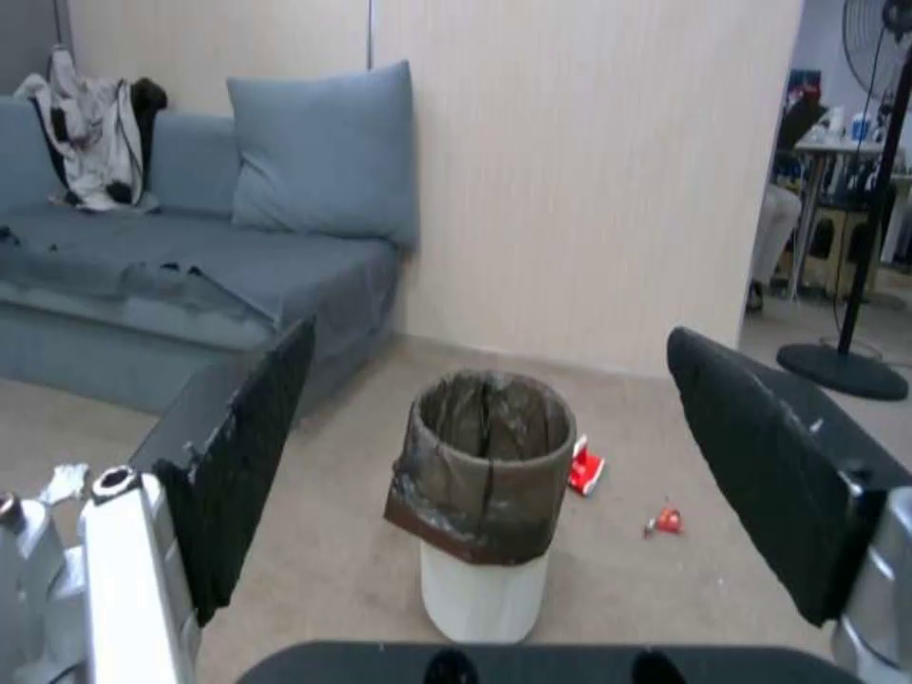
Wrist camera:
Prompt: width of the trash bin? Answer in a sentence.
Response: I'd estimate 0.24 m.

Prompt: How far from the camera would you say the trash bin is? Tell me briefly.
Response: About 0.59 m.

